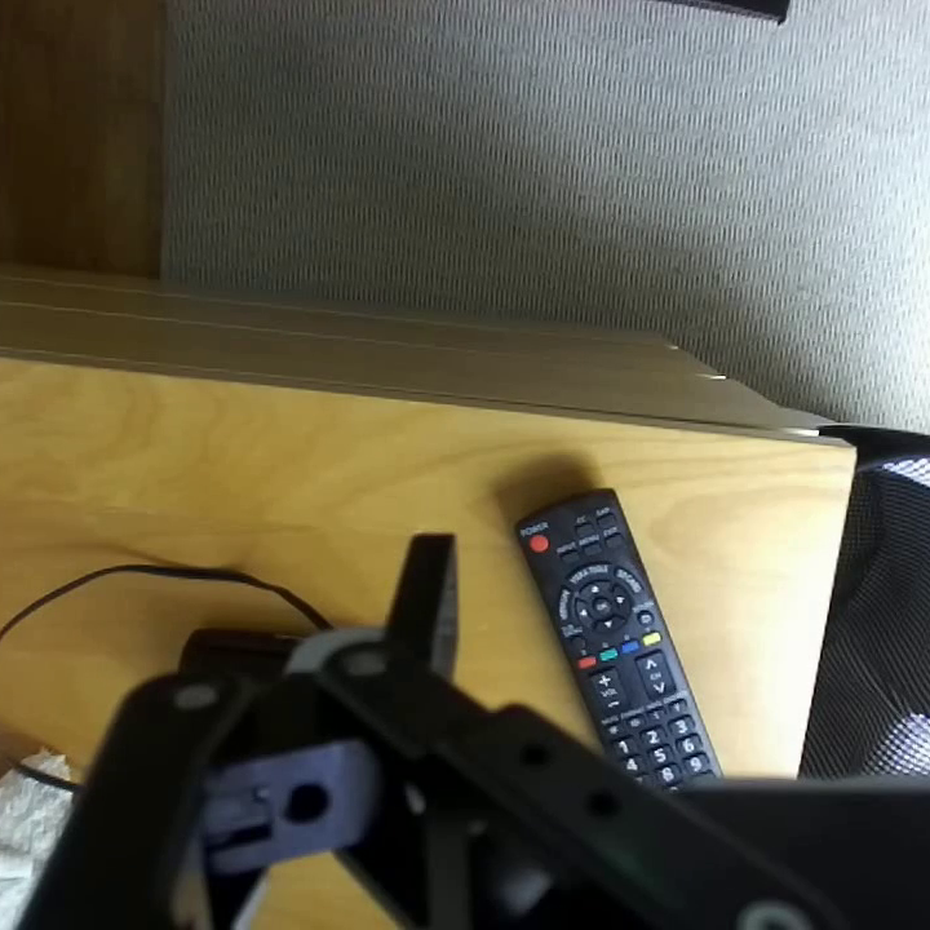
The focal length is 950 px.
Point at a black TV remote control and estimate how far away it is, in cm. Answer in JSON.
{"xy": [590, 576], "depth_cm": 43.9}
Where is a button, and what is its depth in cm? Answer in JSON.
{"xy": [654, 663], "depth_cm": 44.3}
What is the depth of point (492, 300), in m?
1.161
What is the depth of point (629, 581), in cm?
43.8
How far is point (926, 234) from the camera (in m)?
1.144
